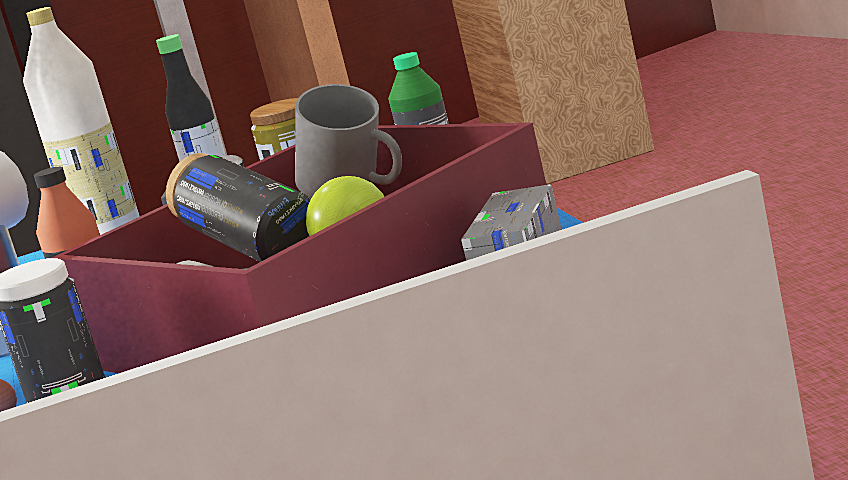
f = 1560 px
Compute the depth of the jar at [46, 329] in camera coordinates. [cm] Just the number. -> 137
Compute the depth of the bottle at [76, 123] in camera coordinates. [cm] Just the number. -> 193
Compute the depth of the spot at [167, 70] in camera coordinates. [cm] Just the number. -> 201
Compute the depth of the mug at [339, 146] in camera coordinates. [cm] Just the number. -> 163
